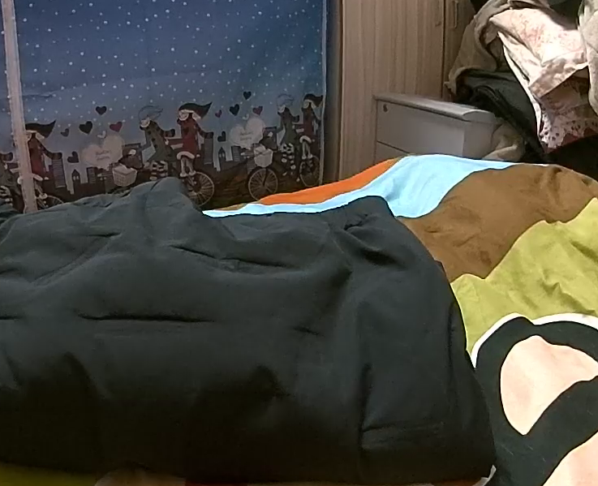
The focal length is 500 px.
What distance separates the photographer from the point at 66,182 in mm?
1037

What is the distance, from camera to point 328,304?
35.6 centimetres

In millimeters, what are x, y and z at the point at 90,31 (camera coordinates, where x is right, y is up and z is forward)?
(-429, 492, 975)

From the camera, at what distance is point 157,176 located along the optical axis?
1144 mm

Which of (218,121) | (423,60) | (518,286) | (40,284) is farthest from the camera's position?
(423,60)

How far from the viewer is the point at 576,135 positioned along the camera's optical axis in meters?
0.905

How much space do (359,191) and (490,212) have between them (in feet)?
0.774

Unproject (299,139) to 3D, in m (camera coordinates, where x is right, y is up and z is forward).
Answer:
(0.006, 0.281, 1.339)

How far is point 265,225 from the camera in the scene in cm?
40.4

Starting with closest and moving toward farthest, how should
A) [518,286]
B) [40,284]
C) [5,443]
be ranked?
[5,443]
[40,284]
[518,286]

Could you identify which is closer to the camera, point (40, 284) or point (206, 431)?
point (206, 431)

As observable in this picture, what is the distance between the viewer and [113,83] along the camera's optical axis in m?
1.026

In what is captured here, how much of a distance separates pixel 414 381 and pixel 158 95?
960mm

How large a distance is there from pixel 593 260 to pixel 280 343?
486 mm

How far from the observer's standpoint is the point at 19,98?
93.6cm

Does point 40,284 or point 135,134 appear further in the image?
point 135,134

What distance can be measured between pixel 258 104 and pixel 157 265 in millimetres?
976

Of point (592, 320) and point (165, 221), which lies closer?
point (165, 221)

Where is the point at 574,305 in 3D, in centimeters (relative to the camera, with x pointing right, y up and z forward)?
(32.4, -5.5, 52.1)

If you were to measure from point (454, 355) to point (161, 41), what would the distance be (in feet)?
3.241

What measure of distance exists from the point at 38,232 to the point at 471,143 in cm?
97.6

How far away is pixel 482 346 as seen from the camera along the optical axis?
0.472 metres

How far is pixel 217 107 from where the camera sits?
1171mm
